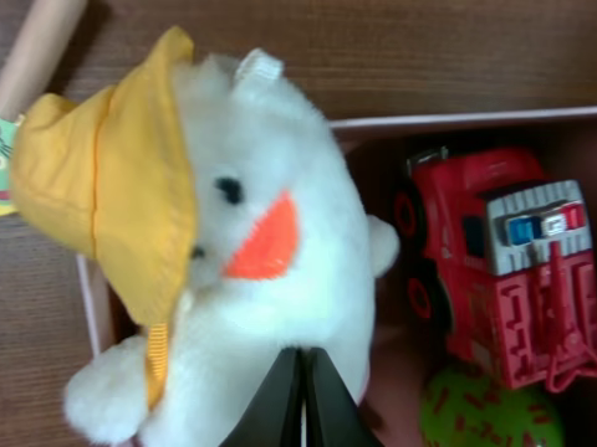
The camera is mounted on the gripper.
Moving the plush duck so it sits at the wooden handle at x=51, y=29: farther from the camera, or closer to the camera? Answer in JSON.
Answer:
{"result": "farther"}
In this photo, with respect to the red toy vehicle, does the wooden handle appear left or right? Answer in JSON.
Answer:
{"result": "left"}
From what you can see, is the red toy vehicle narrow enough to fit between fingers opened to 20 centimetres? Answer in JSON.
Answer:
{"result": true}
The wooden handle: which way does the plush duck have to move to get there, right or left? Answer in JSON.
Answer:
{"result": "left"}
